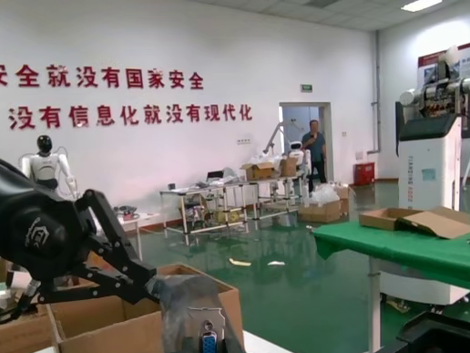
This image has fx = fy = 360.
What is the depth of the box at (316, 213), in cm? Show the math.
Real size ≈ 56.3 cm
Endpoints: (298, 216), (340, 210)
Apparent size = √((340 − 298)² + (216 − 210)²) = 42 px
Distance = focal length × real size ÷ apparent size = 360 × 56.3 ÷ 42 = 482.6 cm
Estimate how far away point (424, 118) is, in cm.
225.6
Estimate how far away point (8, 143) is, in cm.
463.3
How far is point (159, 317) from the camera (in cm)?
54.5
